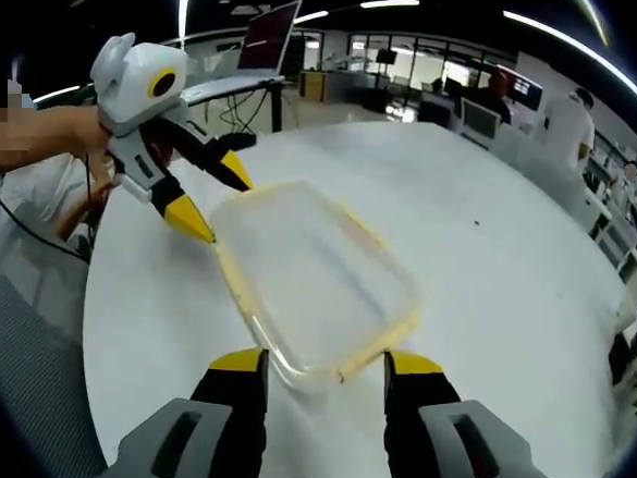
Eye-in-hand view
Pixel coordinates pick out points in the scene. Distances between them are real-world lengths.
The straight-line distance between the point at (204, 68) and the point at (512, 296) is 6057 millimeters.
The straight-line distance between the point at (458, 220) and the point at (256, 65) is 670 millimeters.
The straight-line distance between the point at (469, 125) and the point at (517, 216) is 1929 millimeters.
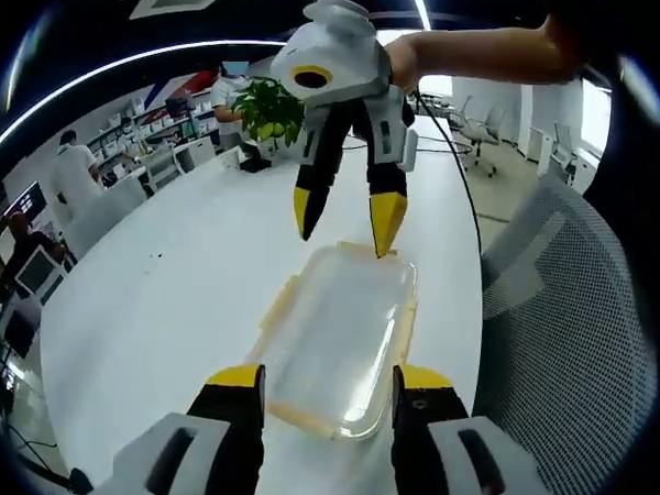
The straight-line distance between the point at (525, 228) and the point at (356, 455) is 321 millimeters.
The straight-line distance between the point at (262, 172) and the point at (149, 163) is 2685 millimeters.
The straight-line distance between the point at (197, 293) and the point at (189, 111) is 4584 millimeters.
